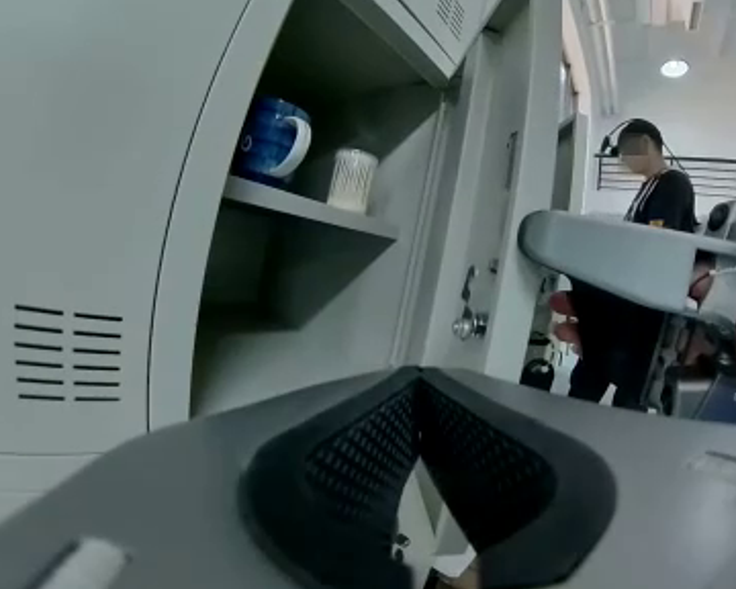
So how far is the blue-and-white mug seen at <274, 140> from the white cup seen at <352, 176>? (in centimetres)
11.5 centimeters
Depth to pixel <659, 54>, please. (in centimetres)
268.4 centimeters
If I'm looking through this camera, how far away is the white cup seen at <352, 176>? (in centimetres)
36.7 centimeters
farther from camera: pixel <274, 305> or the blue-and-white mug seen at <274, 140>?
Pixel <274, 305>
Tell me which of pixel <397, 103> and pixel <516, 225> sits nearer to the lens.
Pixel <516, 225>
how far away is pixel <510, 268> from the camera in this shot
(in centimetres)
14.3 centimeters
